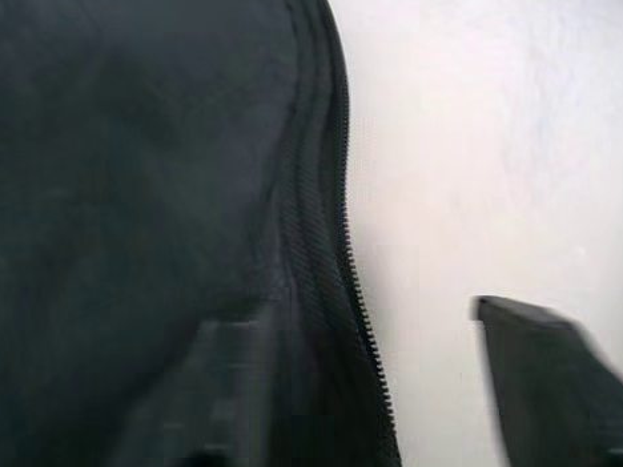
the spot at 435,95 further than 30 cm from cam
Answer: nope
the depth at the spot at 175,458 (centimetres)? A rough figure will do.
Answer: 6 cm
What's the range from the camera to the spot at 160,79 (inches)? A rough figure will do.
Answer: 6 in
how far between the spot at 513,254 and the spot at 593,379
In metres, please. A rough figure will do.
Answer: 0.09 m
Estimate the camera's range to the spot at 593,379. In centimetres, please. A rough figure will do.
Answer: 7 cm
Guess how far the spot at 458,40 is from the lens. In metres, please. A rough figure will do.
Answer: 0.20 m
